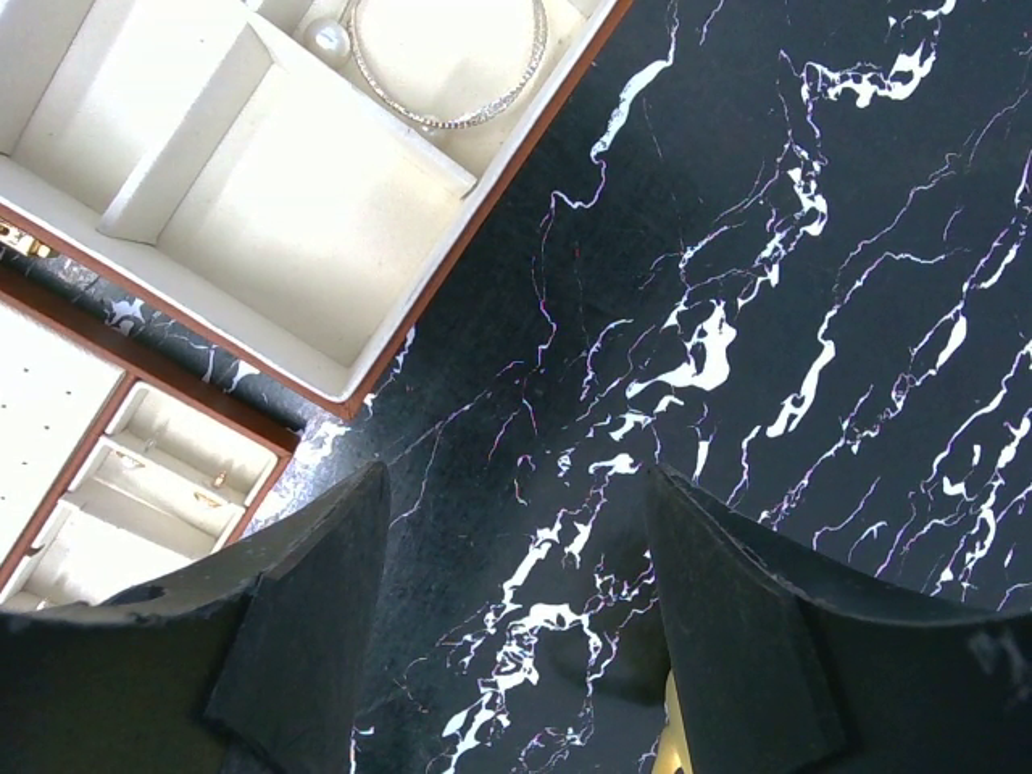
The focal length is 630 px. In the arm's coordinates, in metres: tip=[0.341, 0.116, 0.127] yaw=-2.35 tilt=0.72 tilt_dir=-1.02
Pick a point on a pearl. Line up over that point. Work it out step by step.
Pearl: at (328, 41)
Where the gripper would land: (460, 393)
Gap right in the picture: about -0.044 m
Gap up in the picture: about 0.126 m
Picture right, in the arm's axes = (cos(yaw), sin(yaw)) = (cos(-2.35), sin(-2.35)) = (-0.703, -0.711)
Picture up, in the arm's axes = (-sin(yaw), cos(yaw)) = (0.711, -0.703)
Move = gap right * picture right + gap up * picture up = -0.044 * (-0.703, -0.711) + 0.126 * (0.711, -0.703) = (0.121, -0.057) m
Goal = tip + move = (0.341, 0.116) + (0.121, -0.057) = (0.462, 0.059) m
Length of the move = sqrt(0.121^2 + (-0.057)^2) = 0.134 m
Already lined up (within 0.02 m)? 0.134 >= 0.02, so no
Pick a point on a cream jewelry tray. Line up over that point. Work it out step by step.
Cream jewelry tray: at (231, 176)
Where the gripper would land: (460, 393)
Gap right in the picture: about -0.081 m
Gap up in the picture: about 0.083 m
Picture right, in the arm's axes = (cos(yaw), sin(yaw)) = (cos(-2.35), sin(-2.35)) = (-0.703, -0.711)
Picture up, in the arm's axes = (-sin(yaw), cos(yaw)) = (0.711, -0.703)
Move = gap right * picture right + gap up * picture up = -0.081 * (-0.703, -0.711) + 0.083 * (0.711, -0.703) = (0.116, -0.001) m
Goal = tip + move = (0.341, 0.116) + (0.116, -0.001) = (0.457, 0.115) m
Length of the move = sqrt(0.116^2 + (-0.001)^2) = 0.116 m
Already lined up (within 0.02 m)? 0.116 >= 0.02, so no
